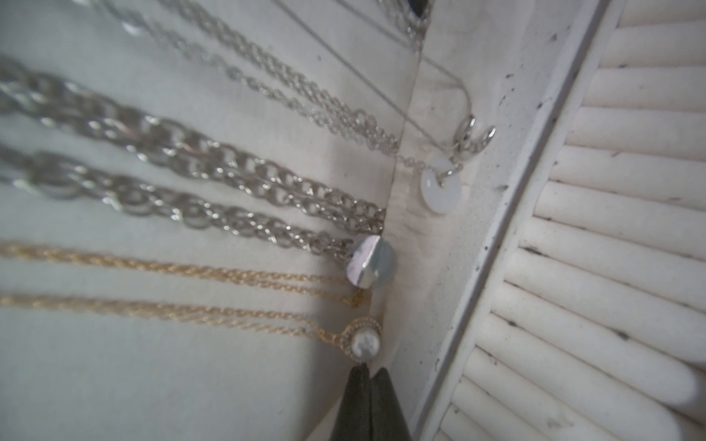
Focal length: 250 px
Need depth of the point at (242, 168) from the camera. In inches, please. about 2.8 inches
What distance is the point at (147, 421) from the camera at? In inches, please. about 2.8 inches
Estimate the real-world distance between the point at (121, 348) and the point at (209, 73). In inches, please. about 2.8 inches
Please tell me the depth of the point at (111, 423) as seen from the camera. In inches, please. about 2.6 inches
